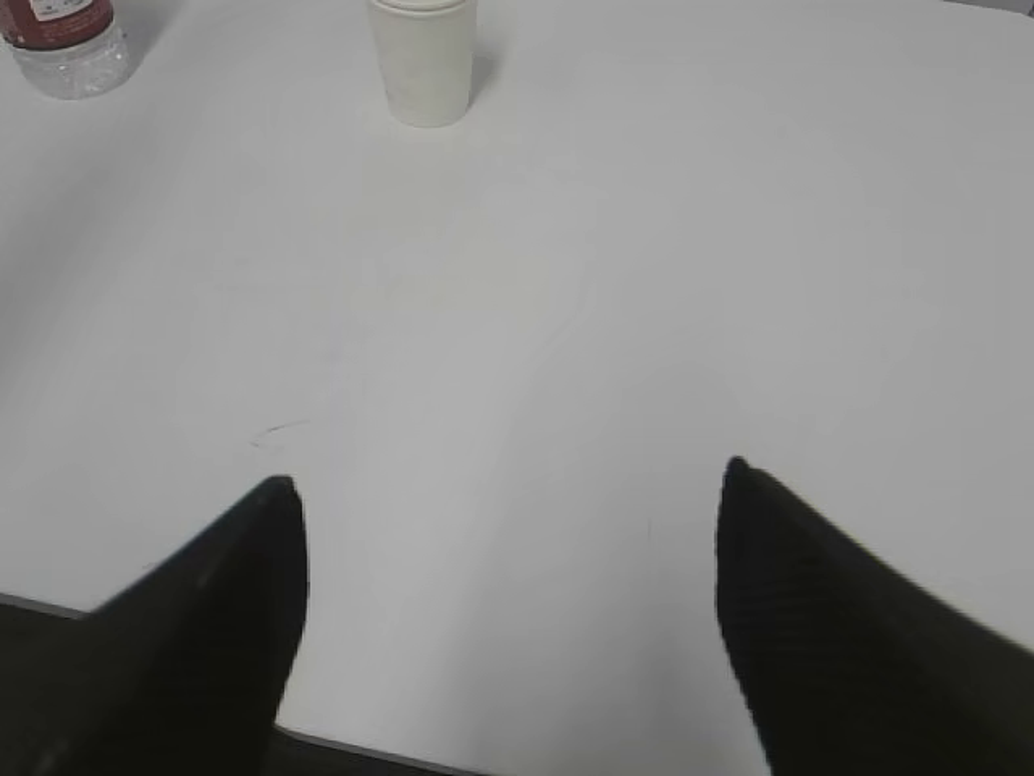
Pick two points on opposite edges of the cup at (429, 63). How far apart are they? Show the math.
Real size ≈ 5.4 cm
Edges: (380, 63), (472, 63)
Size in pixels = 472 - 380 = 92 px
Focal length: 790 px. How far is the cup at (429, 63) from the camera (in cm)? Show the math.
Distance = focal length * real size / size in pixels = 790 * 5.4 / 92 = 46.4 cm
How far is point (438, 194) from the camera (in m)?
0.458
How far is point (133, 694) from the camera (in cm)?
6.8
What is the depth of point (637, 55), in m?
0.547
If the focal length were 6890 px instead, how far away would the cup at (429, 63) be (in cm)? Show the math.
Distance = focal length * real size / size in pixels = 6890 * 5.4 / 92 = 404.4 cm
